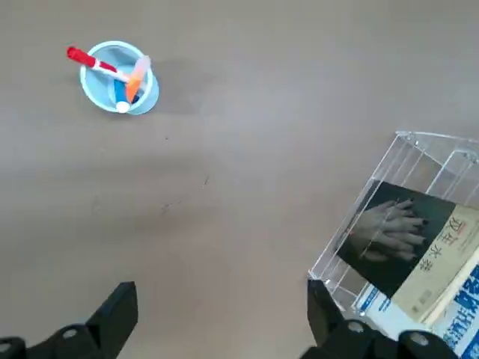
1. Ignoring left-right and up-down, how far ahead of the fingers along the gripper's axis is the book at 388,227?
0.314 metres
2. The gripper needs to line up with the book at 388,227; what side-to-side move does that take?
right: 0.251 metres
